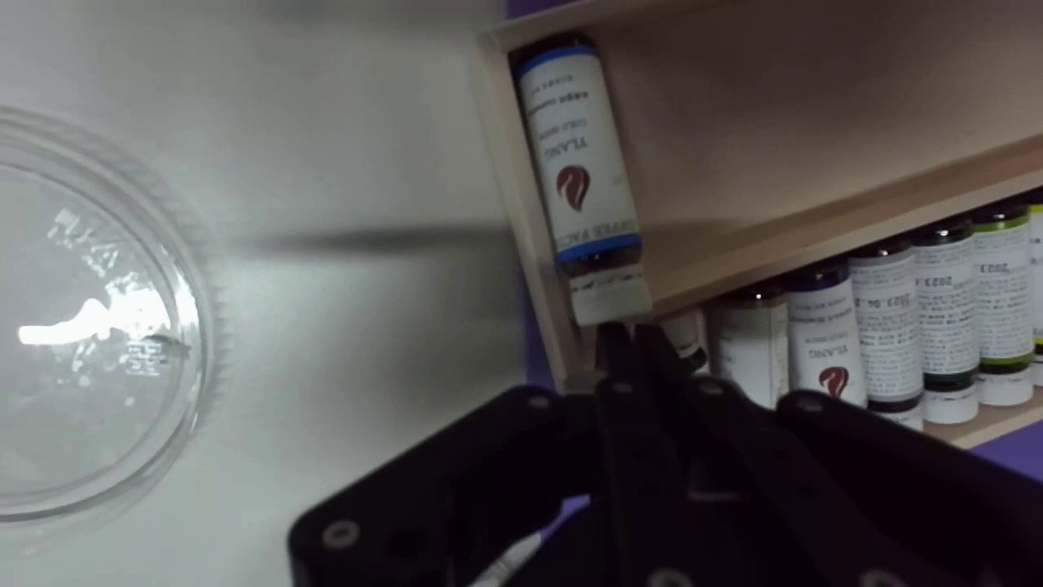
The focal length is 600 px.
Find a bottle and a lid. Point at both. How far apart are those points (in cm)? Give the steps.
Bottle: pixel (566, 108), depth: about 16.5 cm
Lid: pixel (103, 331), depth: about 17.7 cm
Offset in the image plane: about 15.0 cm
Depth offset = 17.7 - 16.5 = 1.2 cm
Distance = sqrt(offset in the image plane^2 + depth offset^2) = sqrt(15.0^2 + 1.2^2) = 15.0 cm
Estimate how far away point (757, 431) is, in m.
0.104
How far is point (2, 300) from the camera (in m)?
0.170
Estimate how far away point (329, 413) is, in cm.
19.9
